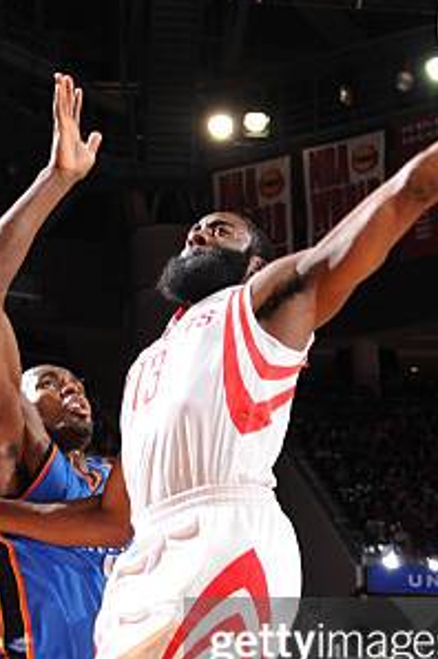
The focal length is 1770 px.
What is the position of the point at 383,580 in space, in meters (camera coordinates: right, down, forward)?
(2.15, 3.27, 22.87)

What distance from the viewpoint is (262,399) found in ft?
11.8

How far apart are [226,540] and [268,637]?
0.22 m

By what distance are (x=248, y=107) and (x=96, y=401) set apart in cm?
517

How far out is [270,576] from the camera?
3.52 meters

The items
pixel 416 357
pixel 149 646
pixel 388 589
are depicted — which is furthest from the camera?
pixel 416 357

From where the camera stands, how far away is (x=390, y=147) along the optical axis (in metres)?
22.8

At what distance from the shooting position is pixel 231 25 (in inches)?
920

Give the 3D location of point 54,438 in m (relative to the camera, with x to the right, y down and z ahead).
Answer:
(-0.46, 0.31, 4.98)

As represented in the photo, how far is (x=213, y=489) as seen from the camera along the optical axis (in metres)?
3.55

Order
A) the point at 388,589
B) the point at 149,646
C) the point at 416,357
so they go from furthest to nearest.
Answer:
the point at 416,357, the point at 388,589, the point at 149,646

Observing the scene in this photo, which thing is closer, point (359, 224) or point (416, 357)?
point (359, 224)

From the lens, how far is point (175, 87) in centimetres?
2350

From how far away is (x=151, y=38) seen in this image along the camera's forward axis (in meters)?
23.2

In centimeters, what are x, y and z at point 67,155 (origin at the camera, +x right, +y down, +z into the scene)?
(-38, -43, 448)

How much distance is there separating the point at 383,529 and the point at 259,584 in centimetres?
2101

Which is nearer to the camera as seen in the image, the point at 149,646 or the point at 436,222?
the point at 149,646

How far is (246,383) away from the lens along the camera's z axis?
11.8ft

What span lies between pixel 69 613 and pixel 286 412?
1.15m

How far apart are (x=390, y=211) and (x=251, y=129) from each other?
21389 millimetres

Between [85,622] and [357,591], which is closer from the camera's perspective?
[85,622]

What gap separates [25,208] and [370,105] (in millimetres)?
21109

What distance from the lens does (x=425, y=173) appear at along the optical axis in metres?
3.49
